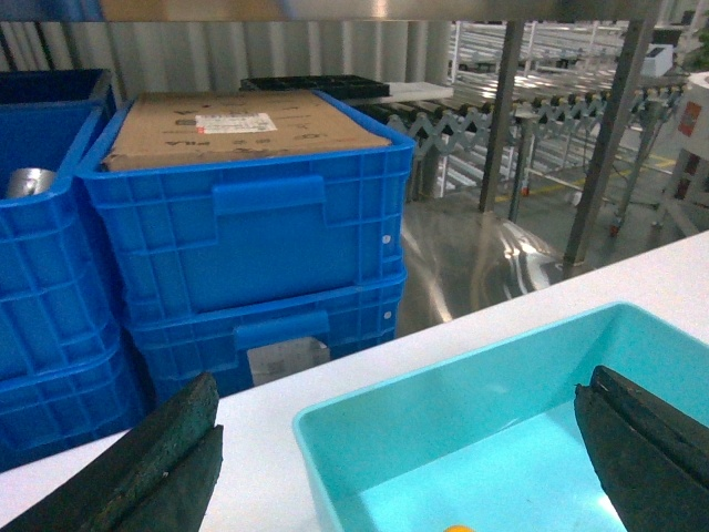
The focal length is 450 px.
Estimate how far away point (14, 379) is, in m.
0.387
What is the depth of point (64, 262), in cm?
36.4
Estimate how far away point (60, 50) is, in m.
1.473
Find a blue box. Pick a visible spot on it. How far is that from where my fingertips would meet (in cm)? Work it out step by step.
Where the fingertips would meet: pixel (404, 379), depth: about 10.0 cm
Blue box: pixel (219, 235), depth: about 43.6 cm
Ahead = object depth - fingertip depth = 43.6 - 10.0 = 33.6 cm
Right of the fingertips: about -15.0 cm
Down from the fingertips: about -6.4 cm
Straight-line distance = sqrt(ahead^2 + right^2 + down^2) = sqrt(33.6^2 + (-15.0)^2 + (-6.4)^2) = 37.3 cm
